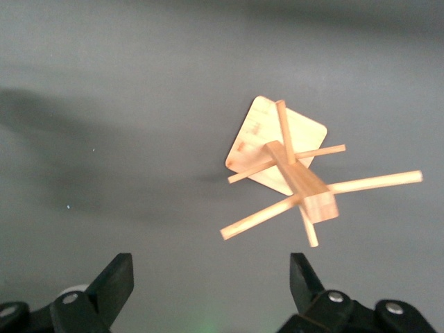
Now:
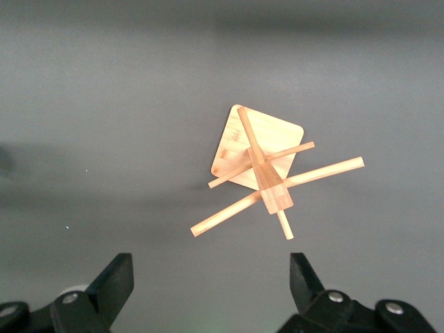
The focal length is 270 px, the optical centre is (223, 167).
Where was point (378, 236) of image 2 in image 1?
[388, 247]
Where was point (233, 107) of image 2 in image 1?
[256, 98]
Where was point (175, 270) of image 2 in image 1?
[177, 261]
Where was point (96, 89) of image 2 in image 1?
[111, 64]
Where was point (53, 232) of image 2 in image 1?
[53, 211]
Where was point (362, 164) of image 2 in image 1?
[419, 179]
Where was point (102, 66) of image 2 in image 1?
[120, 40]
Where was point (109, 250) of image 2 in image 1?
[110, 235]
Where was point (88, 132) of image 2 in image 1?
[99, 109]
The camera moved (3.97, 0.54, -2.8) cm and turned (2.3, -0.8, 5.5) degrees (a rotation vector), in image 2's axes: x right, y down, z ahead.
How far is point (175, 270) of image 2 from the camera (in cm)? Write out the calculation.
Same point in image 1: (177, 261)
Lens distortion: small
Without the rotation = (177, 261) rotated by (-2.3, 0.8, -5.5) degrees = (190, 277)
Parallax in x = 190 - 175 = 15 px
Pixels from centre = 190 - 223 = -33 px
Depth = (focal length · move right - pixels from centre · move ahead) / parallax = (270 · 3.97 - (-33) · (-2.8)) / 15 = (1071.9 - 92.4) / 15 = 979.5 / 15 = 65.3 cm
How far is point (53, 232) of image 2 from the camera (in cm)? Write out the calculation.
Same point in image 1: (53, 211)
Lens distortion: small
Without the rotation = (53, 211) rotated by (-2.3, 0.8, -5.5) degrees = (62, 238)
Parallax in x = 62 - 53 = 9 px, too small to triangulate
Estimated depth ≈ 64.4 cm
